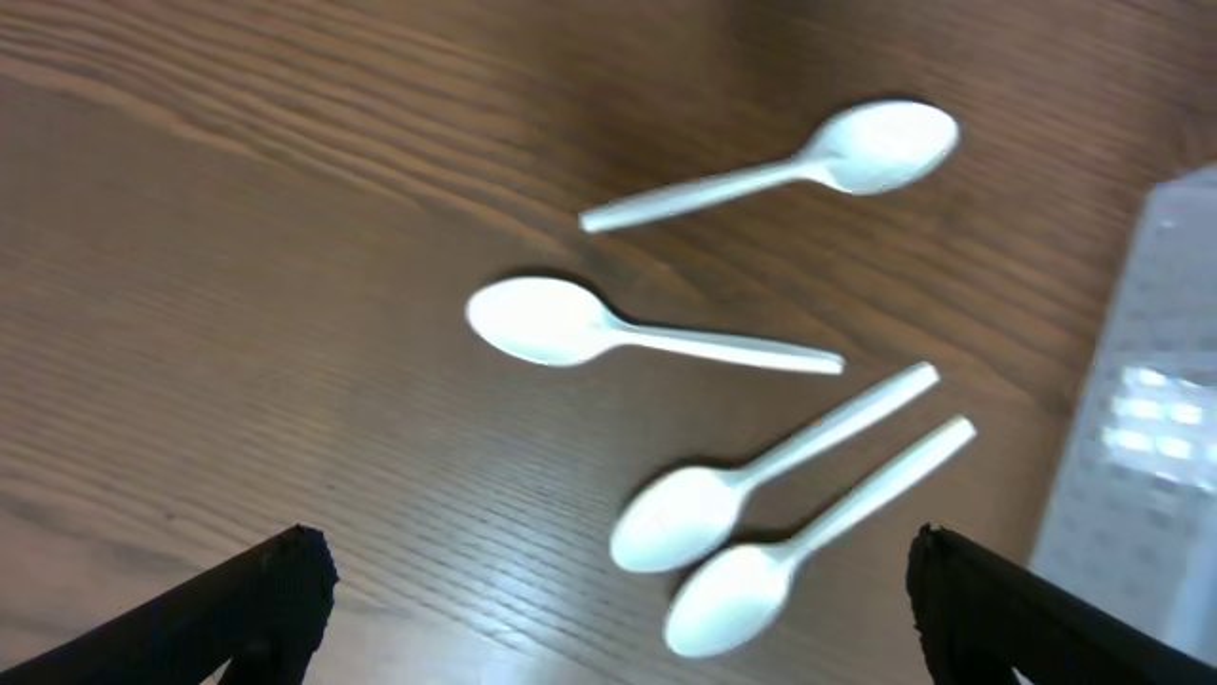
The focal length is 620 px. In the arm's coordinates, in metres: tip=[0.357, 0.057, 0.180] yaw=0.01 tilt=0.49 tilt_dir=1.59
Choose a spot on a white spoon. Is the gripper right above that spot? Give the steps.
White spoon: at (729, 602)
Where the gripper would land: (610, 432)
Error right in the picture ≈ 0.054 m
Error up in the picture ≈ -0.075 m
Picture right, in the arm's axes = (cos(yaw), sin(yaw)) = (cos(0.01), sin(0.01)) = (1.000, 0.010)
Picture up, in the arm's axes = (-sin(yaw), cos(yaw)) = (-0.010, 1.000)
Move = error right * picture right + error up * picture up = 0.054 * (1.000, 0.010) + (-0.075) * (-0.010, 1.000) = (0.055, -0.074) m
Target = tip + move = (0.357, 0.057) + (0.055, -0.074) = (0.412, -0.017) m
Length of the move = sqrt(0.055^2 + (-0.074)^2) = 0.092 m
Lined up (within 0.02 m)? 0.092 >= 0.02, so no
